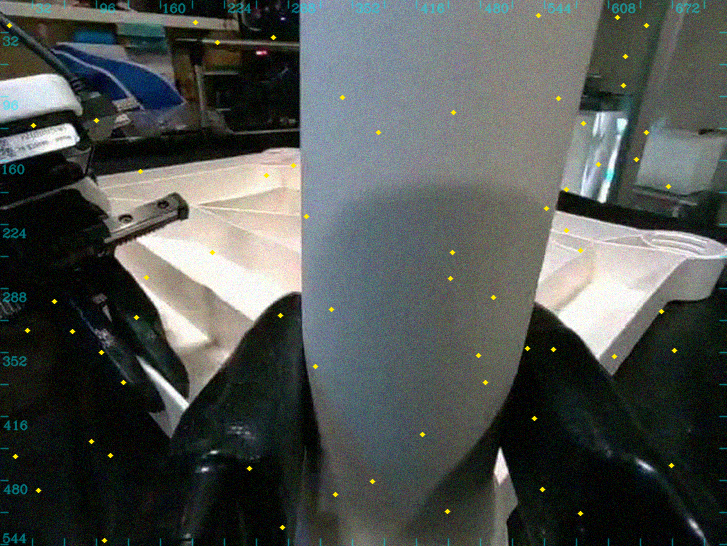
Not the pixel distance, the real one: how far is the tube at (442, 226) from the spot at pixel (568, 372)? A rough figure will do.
3cm
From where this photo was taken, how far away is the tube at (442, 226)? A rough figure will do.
5cm
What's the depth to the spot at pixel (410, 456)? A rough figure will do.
7cm
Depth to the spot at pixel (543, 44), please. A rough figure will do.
5cm
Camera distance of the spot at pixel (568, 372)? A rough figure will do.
6cm
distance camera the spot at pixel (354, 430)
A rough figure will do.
7cm
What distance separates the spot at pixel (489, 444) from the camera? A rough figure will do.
7cm
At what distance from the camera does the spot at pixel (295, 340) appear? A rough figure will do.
7cm
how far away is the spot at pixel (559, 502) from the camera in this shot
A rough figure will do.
6cm
